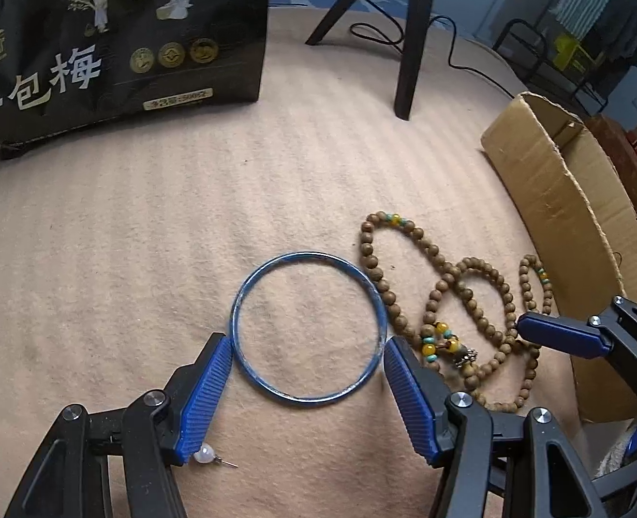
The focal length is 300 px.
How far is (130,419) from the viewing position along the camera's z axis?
60 mm

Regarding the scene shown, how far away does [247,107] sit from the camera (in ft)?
0.59

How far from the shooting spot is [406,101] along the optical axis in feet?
0.70

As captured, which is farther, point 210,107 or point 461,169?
point 461,169

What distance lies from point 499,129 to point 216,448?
0.27m

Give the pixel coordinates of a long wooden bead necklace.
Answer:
[464,297]

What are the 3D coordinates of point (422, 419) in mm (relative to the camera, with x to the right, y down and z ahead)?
(30, 46, 73)

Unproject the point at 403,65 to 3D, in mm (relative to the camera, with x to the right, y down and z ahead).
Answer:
(70, -155, 196)

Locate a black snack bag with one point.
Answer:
(110,40)

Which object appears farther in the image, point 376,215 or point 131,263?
point 376,215

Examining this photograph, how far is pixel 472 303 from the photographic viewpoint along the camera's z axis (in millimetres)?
147

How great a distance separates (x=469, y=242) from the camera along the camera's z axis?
0.17 metres

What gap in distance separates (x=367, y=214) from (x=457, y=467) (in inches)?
5.21

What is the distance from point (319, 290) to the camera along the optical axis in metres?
0.14

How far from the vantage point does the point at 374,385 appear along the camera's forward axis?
0.12 metres

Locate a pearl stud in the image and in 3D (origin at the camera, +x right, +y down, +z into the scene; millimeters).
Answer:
[207,456], at (-43, 78, 93)

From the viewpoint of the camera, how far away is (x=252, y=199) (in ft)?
0.49

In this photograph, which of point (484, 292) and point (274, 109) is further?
point (274, 109)

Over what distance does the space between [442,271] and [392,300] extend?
39mm

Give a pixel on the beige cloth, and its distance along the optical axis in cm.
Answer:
(110,248), 12.3 cm

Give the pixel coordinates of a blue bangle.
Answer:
[306, 258]

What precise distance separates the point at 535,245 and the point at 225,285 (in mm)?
215
